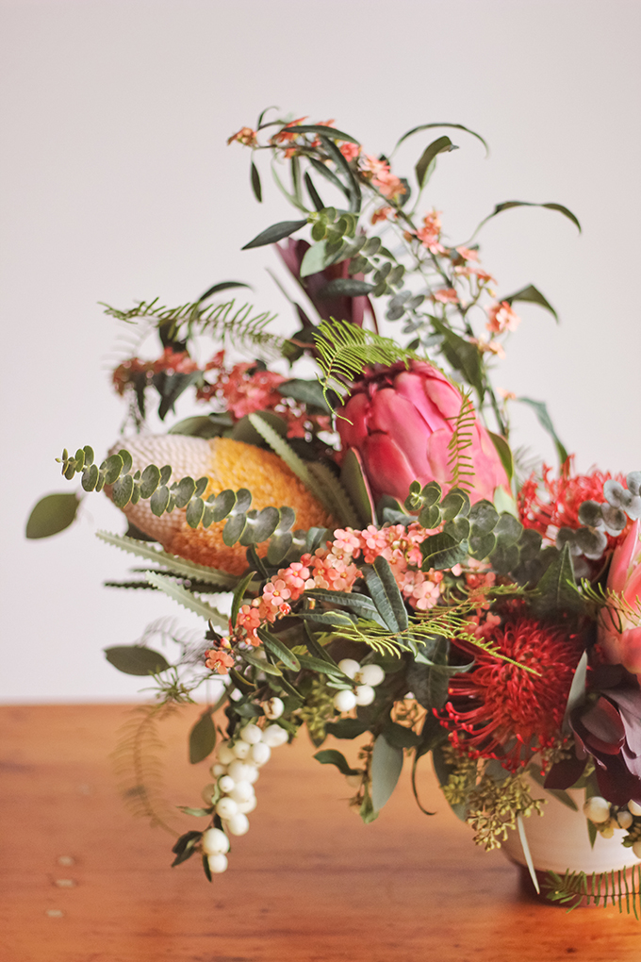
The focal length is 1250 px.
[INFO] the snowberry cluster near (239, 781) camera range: 0.69m
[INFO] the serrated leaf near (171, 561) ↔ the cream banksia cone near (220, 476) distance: 0.05m
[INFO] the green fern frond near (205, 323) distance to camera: 0.75m
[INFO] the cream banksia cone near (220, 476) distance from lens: 0.68m
